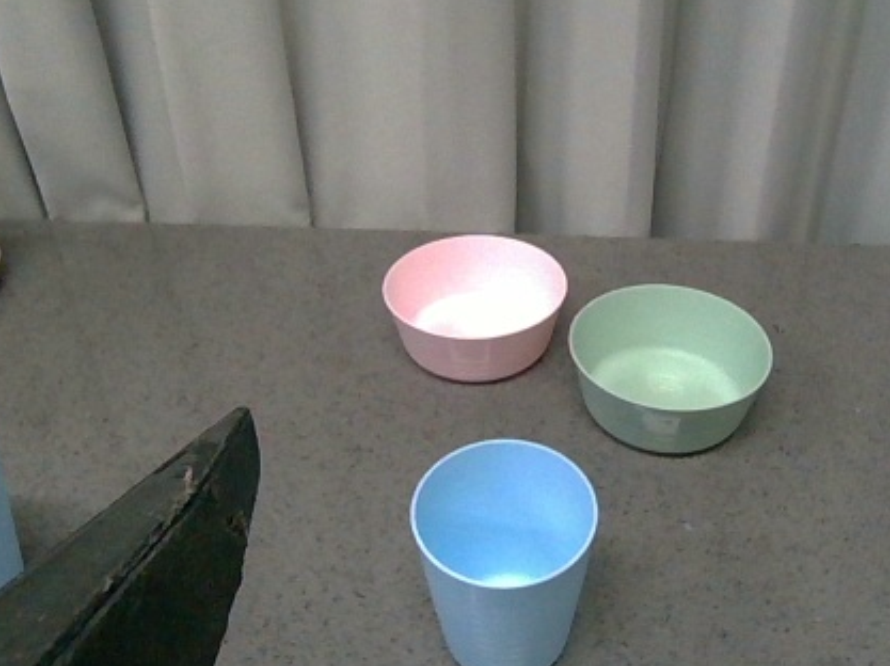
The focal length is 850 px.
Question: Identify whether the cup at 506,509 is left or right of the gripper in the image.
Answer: left

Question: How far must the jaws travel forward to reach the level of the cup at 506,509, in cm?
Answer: 20.3 centimeters

